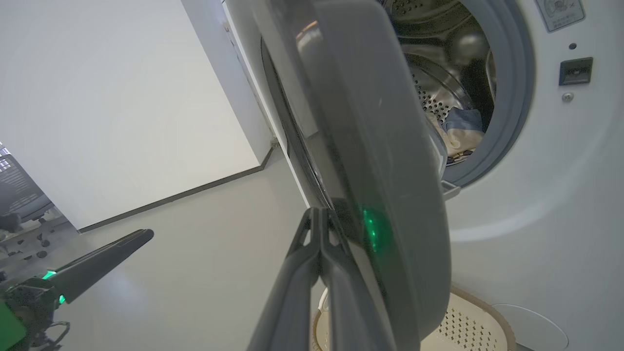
Estimate the camera's range to the drum at x=438, y=63.
=> About 54.7 centimeters
camera to the clothes at x=458, y=128 longer than camera to point x=571, y=168? True or false?
=> True
Given 50 centimeters, is the grey seal at x=511, y=97 nearer the camera than that? True or false?
=> True
